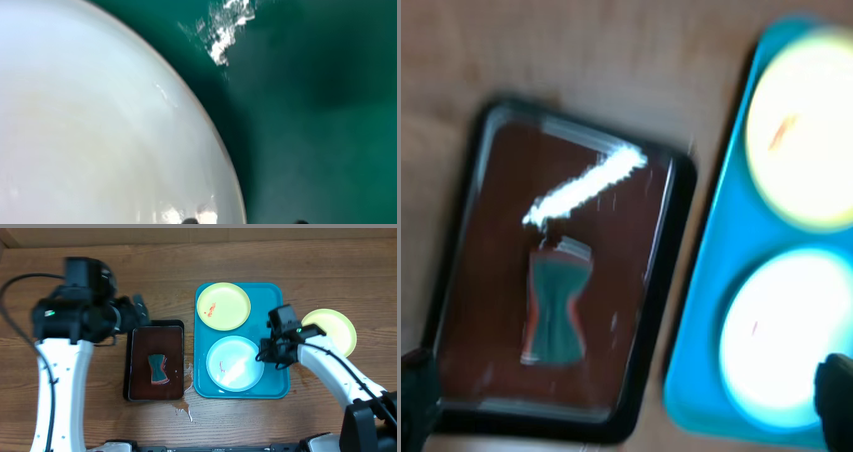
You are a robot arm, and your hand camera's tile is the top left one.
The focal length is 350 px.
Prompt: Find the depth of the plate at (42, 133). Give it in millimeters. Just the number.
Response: 156

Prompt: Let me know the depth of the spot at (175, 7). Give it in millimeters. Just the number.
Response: 131

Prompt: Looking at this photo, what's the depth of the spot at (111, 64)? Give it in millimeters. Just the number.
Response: 139

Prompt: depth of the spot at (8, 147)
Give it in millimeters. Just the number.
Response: 163

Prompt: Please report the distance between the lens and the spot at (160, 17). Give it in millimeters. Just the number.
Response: 133

